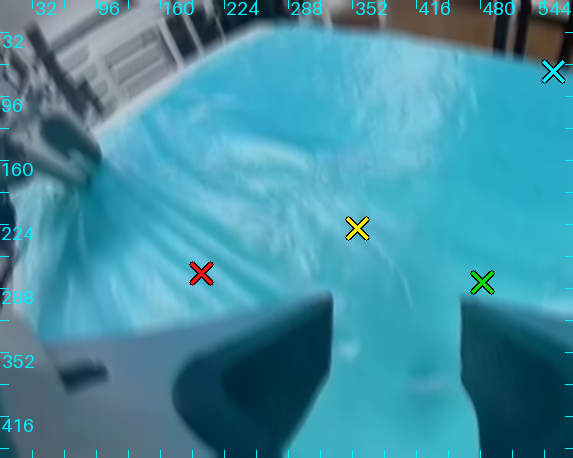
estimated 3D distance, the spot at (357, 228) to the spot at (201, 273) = 120 millimetres
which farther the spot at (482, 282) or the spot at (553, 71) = the spot at (553, 71)
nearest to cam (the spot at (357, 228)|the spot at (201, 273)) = the spot at (357, 228)
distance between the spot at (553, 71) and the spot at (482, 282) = 268 millimetres
